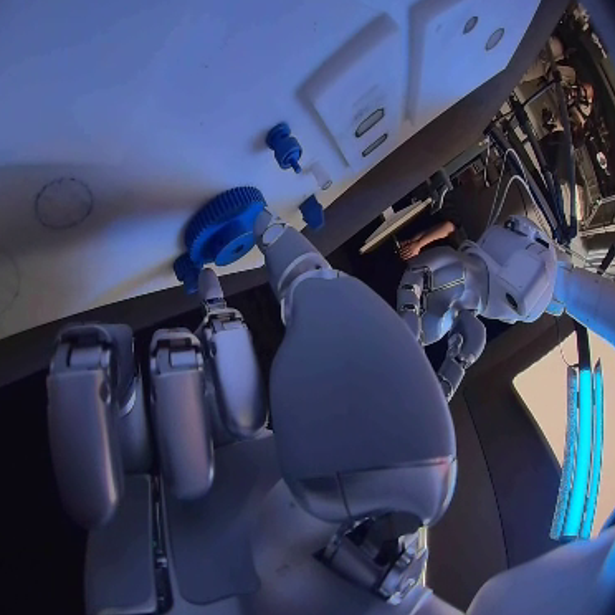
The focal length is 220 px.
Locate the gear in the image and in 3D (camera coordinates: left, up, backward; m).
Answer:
[225, 227], at (0.050, 0.040, -0.128)

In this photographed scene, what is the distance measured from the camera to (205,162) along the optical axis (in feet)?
0.292

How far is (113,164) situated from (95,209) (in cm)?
2.1

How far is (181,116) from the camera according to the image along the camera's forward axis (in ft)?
0.197

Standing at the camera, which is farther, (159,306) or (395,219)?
(395,219)

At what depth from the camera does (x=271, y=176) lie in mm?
137

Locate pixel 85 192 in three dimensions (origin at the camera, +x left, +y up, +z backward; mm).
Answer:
(80, 35, -51)

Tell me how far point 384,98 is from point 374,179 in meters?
0.186

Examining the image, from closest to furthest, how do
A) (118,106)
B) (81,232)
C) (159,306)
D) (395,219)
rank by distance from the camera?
(118,106) < (81,232) < (159,306) < (395,219)

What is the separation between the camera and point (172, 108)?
0.181 ft

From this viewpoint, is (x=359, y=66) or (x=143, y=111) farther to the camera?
(x=359, y=66)

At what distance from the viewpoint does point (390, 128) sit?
0.501 feet

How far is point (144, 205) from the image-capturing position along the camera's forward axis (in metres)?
0.082

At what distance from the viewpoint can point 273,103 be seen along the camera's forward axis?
84 mm

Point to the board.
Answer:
(133, 60)

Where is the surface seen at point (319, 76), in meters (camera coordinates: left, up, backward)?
(-0.009, 0.083, -0.081)

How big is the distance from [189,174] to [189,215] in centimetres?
3.1

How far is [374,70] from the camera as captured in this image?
87 millimetres

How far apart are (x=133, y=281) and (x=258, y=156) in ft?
0.371
